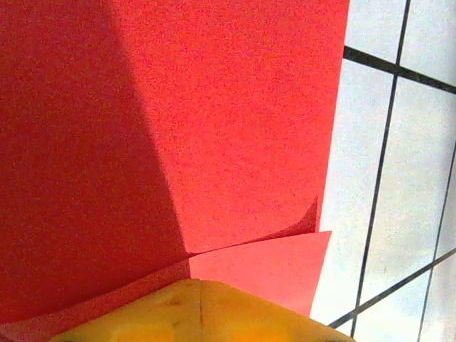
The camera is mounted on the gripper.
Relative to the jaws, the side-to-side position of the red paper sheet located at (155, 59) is 0.008 m to the left.
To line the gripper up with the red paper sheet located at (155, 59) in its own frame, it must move 0.055 m up.
